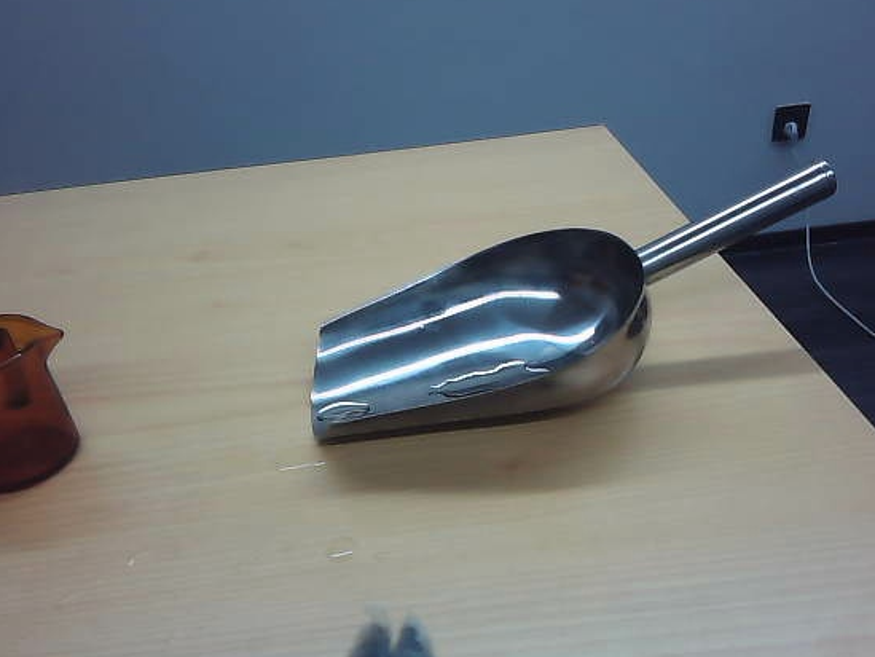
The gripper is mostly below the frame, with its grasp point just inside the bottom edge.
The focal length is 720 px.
Query: How far ahead of the fingertips is the steel scoop near (x=502, y=330), measured along the gripper's pointing direction? Use a full sentence.
Result: The forward distance from the fingertips along the gripper's axis to the steel scoop near (x=502, y=330) is 0.250 metres.
Query: Left/right offset of the steel scoop near (x=502, y=330) with respect to the end effector? Use a full sentence.
Result: The off-center distance of the steel scoop near (x=502, y=330) from the gripper centerline is 0.023 metres to the right.
